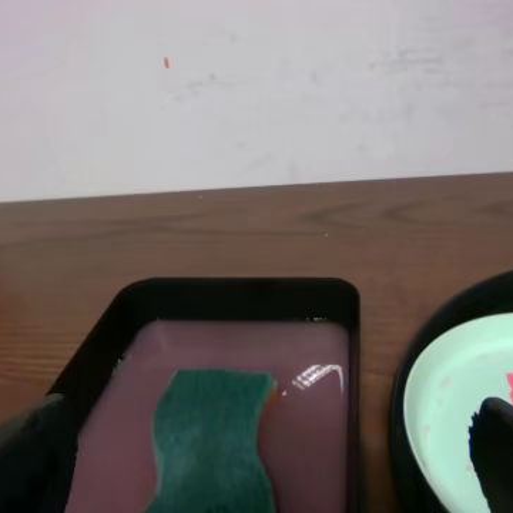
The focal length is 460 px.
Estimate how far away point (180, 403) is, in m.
0.279
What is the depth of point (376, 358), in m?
0.333
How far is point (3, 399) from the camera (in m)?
0.337
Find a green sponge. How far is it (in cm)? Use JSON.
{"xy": [215, 482], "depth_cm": 23.3}
